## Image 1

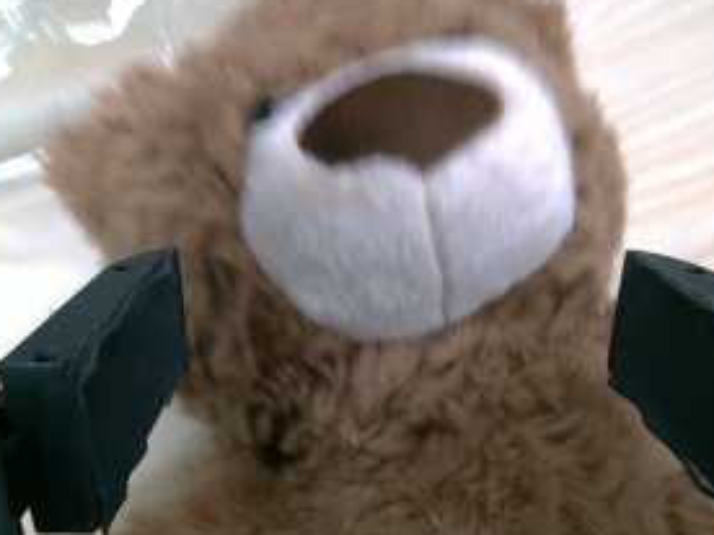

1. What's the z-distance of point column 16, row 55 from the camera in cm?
Looks like 22.8 centimeters.
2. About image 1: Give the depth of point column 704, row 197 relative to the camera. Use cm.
Depth: 24.6 centimeters.
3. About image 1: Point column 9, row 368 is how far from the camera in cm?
I'd estimate 6.4 centimeters.
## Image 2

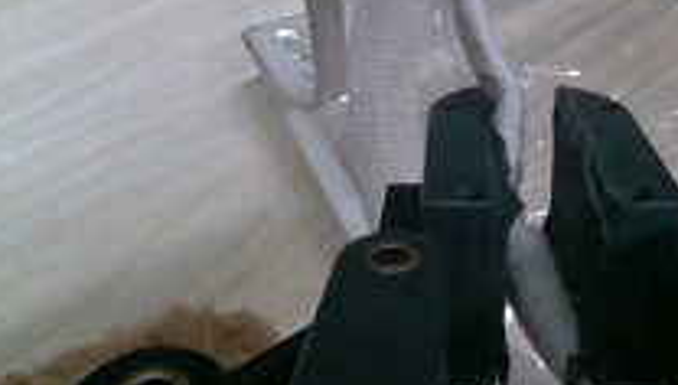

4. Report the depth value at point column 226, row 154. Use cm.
Point column 226, row 154 sits about 28.1 centimeters away.
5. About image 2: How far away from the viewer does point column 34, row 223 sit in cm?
Roughly 26.8 centimeters from the viewpoint.
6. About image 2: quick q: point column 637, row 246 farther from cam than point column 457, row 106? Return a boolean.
false
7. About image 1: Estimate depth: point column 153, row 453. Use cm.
I'd estimate 18.2 centimeters.
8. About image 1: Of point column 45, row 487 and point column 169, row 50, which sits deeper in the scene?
Farther: point column 169, row 50
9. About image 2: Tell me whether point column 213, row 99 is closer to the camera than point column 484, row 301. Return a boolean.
false
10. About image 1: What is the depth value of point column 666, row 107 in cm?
Depth: 26.2 centimeters.
